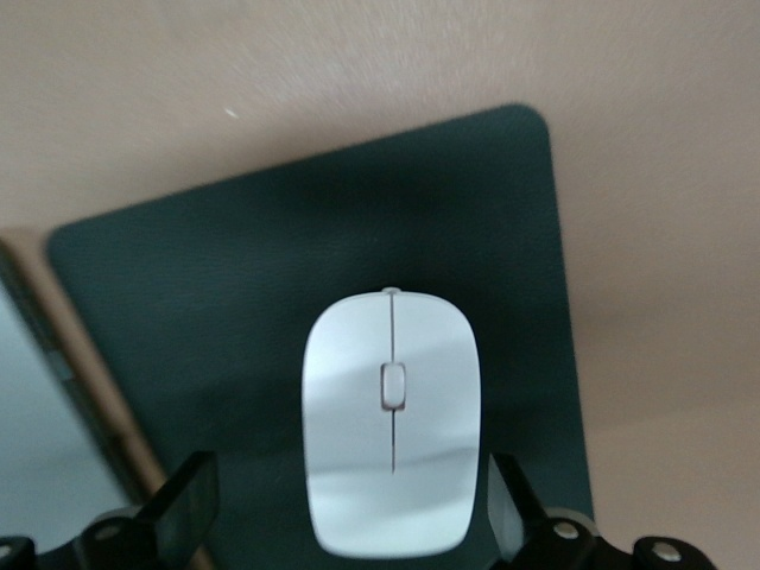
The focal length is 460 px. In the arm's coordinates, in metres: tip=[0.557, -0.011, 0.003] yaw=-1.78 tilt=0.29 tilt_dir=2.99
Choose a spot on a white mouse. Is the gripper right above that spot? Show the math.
White mouse: at (391, 422)
Where the gripper would land: (354, 464)
Offset right in the picture ≈ 0.013 m
Offset up in the picture ≈ 0.023 m
Picture right, in the arm's axes = (cos(yaw), sin(yaw)) = (cos(-1.78), sin(-1.78)) = (-0.208, -0.978)
Picture up, in the arm's axes = (-sin(yaw), cos(yaw)) = (0.978, -0.208)
Move = offset right × picture right + offset up × picture up = 0.013 × (-0.208, -0.978) + 0.023 × (0.978, -0.208) = (0.020, -0.017) m
Target = tip + move = (0.557, -0.011) + (0.020, -0.017) = (0.577, -0.028) m
Length of the move = √(0.020² + (-0.017)²) = 0.026 m
Lined up (within 0.02 m)? 0.026 ≥ 0.02, so no
